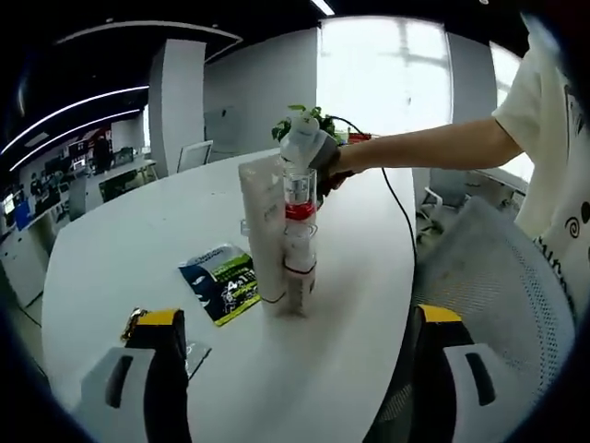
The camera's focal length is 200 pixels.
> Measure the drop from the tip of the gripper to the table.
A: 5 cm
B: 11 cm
B
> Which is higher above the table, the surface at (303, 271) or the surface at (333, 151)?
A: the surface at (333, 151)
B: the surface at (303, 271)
A
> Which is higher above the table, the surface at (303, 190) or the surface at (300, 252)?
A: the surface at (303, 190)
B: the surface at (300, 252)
A
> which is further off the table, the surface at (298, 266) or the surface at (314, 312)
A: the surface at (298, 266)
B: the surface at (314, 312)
A
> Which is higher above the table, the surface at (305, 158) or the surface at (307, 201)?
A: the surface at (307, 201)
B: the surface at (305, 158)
B
